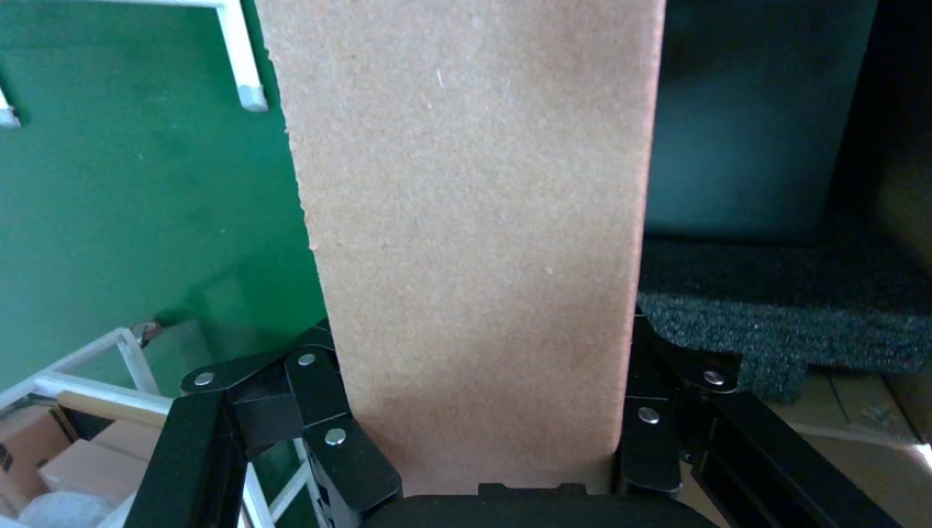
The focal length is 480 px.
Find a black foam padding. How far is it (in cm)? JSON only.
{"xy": [823, 303], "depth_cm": 27.3}
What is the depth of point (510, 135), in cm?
7.5
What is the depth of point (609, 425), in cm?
9.5
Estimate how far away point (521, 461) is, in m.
0.101
